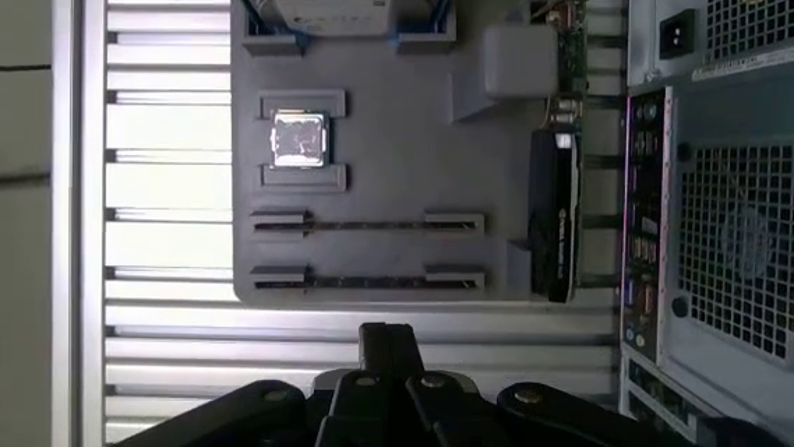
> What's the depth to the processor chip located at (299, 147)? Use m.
0.346 m
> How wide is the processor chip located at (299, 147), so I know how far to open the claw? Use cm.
3.5 cm
